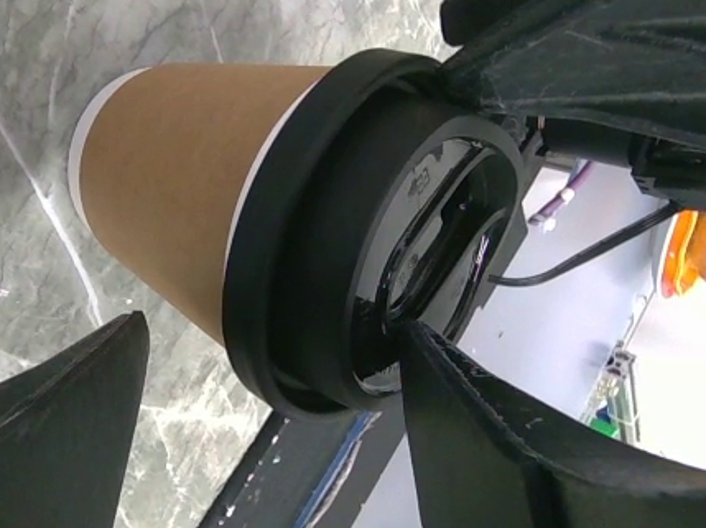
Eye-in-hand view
- What depth would a depth sensor at the camera report for the spot at (295,12), in centimetres?
- Approximately 23 centimetres.
- What depth would a depth sensor at the camera report for the spot at (331,331), in centimetres?
- Approximately 12 centimetres.
- What depth would a depth sensor at the camera report for the spot at (456,168), in centimetres?
- Approximately 14 centimetres.
- What depth would a depth sensor at the camera report for the spot at (157,379), in centimetres?
- Approximately 24 centimetres.
